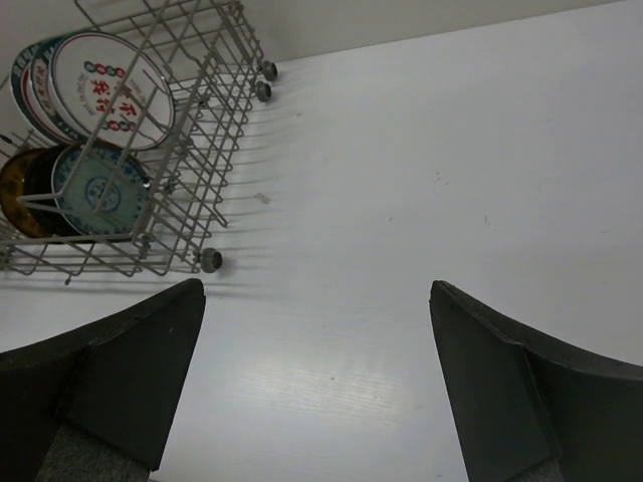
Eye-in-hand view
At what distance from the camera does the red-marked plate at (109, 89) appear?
Approximately 640 mm.
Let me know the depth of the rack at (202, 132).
Approximately 632 mm.
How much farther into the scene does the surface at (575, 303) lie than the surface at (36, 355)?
Approximately 324 mm.
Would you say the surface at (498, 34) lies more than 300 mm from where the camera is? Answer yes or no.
Yes.
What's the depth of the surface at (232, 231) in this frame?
Approximately 588 mm.
